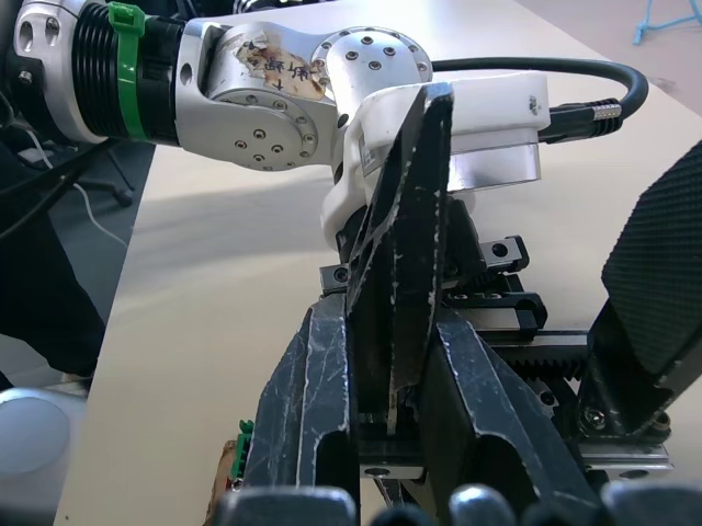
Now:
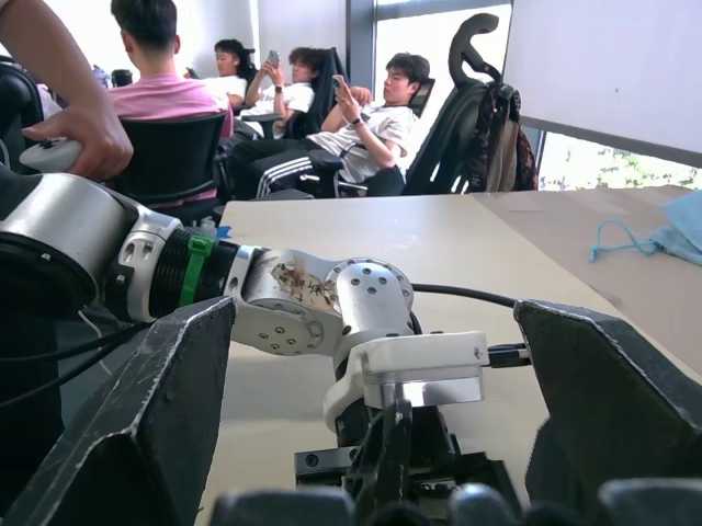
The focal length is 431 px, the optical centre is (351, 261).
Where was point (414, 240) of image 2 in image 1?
[417, 41]
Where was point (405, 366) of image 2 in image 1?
hidden
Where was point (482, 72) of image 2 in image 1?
out of view
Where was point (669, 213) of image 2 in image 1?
out of view
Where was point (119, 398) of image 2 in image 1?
on the gripper
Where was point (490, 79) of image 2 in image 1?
out of view
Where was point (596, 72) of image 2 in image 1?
out of view
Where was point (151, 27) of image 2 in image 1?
out of view
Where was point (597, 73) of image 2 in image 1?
out of view
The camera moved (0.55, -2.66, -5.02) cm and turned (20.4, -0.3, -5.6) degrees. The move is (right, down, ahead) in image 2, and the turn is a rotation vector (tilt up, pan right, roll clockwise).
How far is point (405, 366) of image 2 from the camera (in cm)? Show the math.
Match in image 1: hidden, so can't triangulate
Estimated depth ≈ 16.7 cm
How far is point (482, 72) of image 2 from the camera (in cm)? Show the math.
Match in image 1: out of view, so can't triangulate
Estimated depth ≈ 97.1 cm
